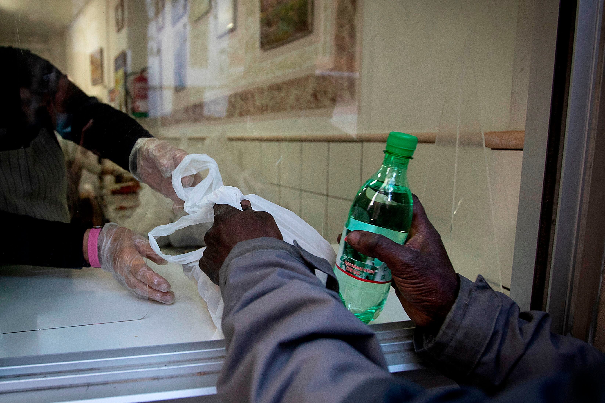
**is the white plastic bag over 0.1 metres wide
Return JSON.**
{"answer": true}

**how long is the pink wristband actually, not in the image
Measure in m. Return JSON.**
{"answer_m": 0.063}

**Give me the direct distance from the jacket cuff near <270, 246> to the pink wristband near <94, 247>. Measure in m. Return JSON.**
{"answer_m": 0.402}

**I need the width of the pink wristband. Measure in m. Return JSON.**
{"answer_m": 0.016}

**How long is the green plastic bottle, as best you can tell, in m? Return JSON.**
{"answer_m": 0.253}

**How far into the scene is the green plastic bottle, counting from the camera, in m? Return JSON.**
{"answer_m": 0.613}

